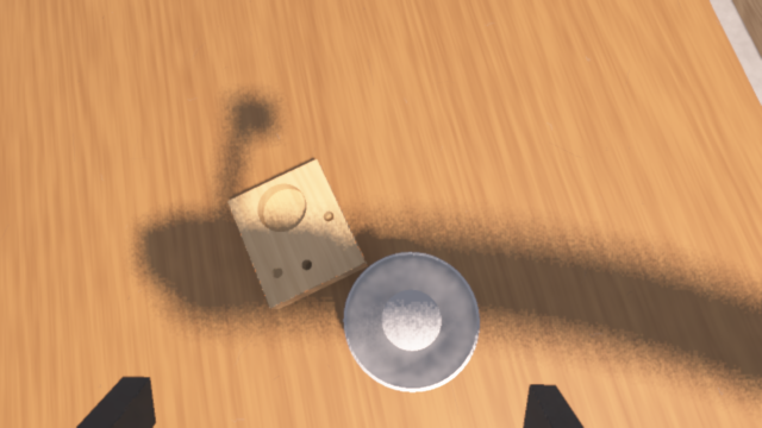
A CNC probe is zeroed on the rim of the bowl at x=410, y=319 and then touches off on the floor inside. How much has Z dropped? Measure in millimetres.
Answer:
39mm.
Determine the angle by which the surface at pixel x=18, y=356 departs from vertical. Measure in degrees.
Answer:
90 deg.
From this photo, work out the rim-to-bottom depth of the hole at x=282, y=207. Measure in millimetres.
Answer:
15mm.
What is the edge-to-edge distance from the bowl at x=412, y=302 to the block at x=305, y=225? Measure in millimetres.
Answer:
14mm.
